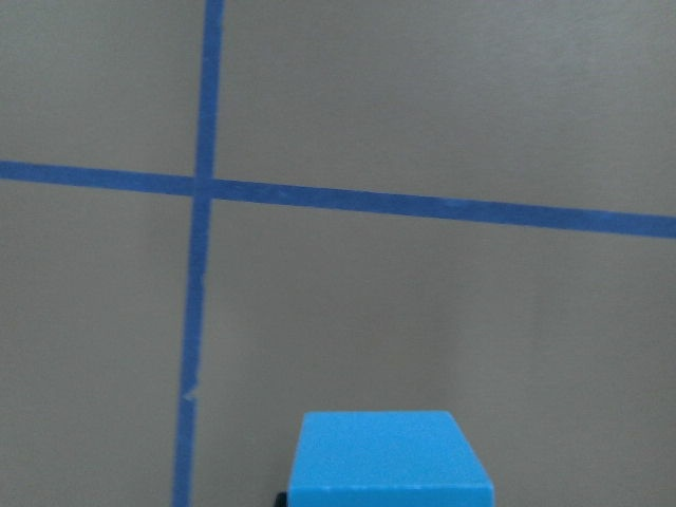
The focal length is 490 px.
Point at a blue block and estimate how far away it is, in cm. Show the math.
Pixel: (357, 458)
Opposite edges: (295, 458), (476, 458)
Size in the image = 476 - 295 = 181 px
Actual size: about 4.5 cm
Depth = focal length * actual size / size in the image = 490 * 4.5 / 181 = 12.2 cm
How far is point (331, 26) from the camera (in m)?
0.241
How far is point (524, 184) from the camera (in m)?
0.228
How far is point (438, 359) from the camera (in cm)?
23.2
